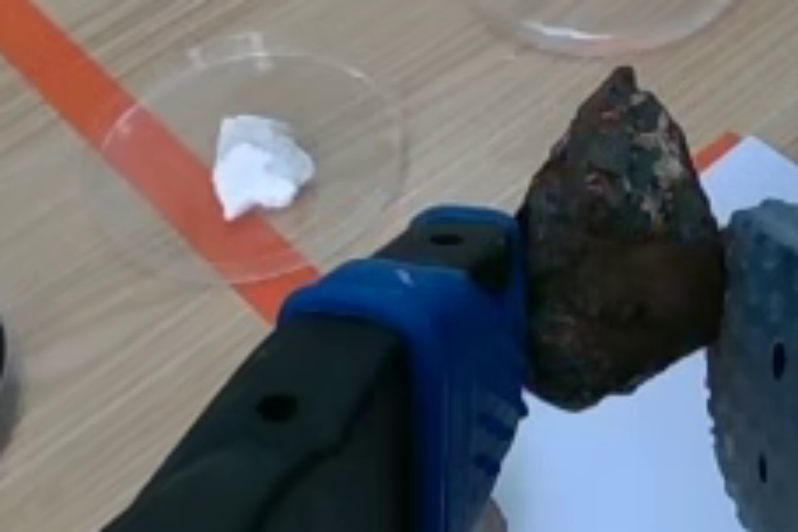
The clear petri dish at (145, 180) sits 39.5cm from the camera.
